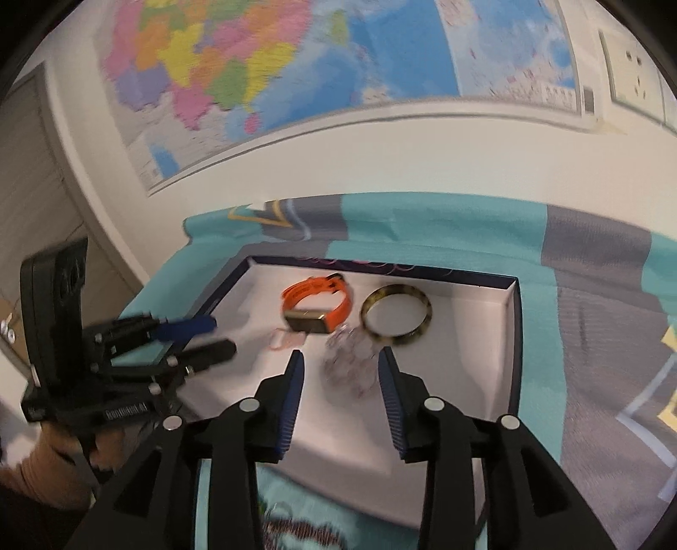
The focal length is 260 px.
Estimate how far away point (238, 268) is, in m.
0.301
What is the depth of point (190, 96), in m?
0.287
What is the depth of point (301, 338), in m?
0.223
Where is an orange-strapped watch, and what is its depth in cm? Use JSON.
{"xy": [318, 321], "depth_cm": 21.3}
